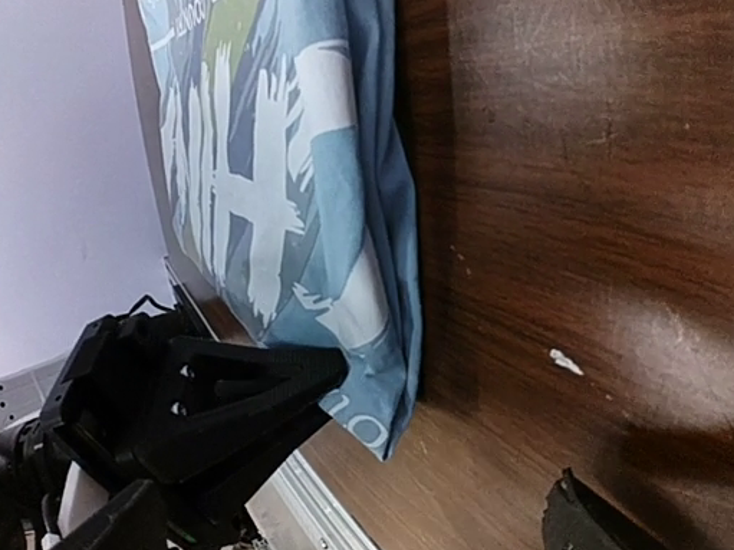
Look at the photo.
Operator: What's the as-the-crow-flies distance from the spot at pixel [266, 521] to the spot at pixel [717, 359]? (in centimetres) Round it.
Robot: About 74 centimetres
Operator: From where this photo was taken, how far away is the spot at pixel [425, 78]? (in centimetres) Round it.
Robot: About 11 centimetres
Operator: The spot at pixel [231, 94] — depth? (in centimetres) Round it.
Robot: About 17 centimetres
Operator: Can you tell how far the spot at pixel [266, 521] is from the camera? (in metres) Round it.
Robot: About 0.68 metres
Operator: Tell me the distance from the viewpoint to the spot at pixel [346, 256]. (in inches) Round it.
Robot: About 5 inches
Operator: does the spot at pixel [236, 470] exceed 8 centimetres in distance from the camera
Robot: Yes
